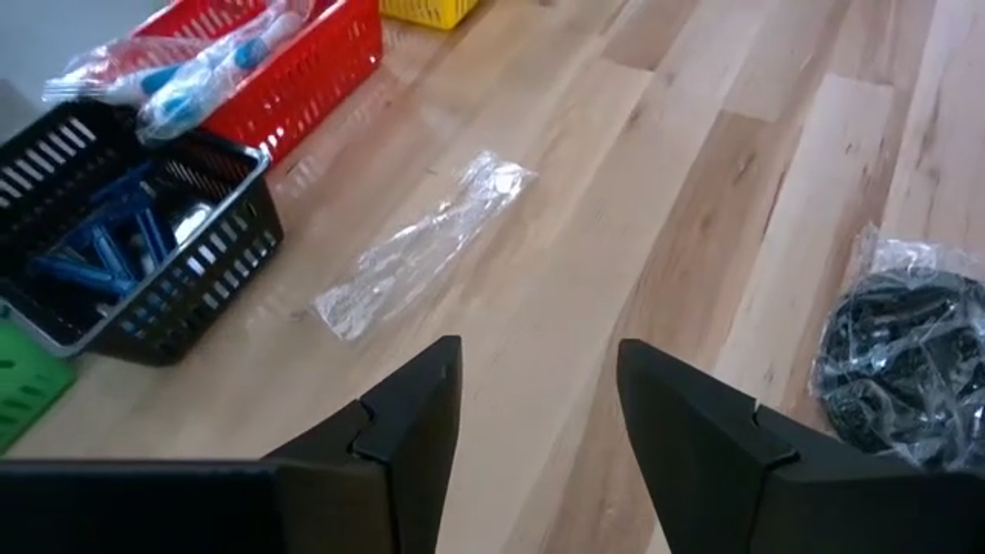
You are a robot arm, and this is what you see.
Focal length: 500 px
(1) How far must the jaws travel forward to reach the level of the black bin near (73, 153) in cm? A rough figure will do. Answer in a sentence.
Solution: The approach-axis offset between the TCP and the black bin near (73, 153) is 19 cm.
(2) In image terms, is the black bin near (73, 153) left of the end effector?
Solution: yes
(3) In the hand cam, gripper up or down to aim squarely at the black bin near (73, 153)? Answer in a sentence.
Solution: Seen from the hand camera, aiming at the black bin near (73, 153) calls for a shift up.
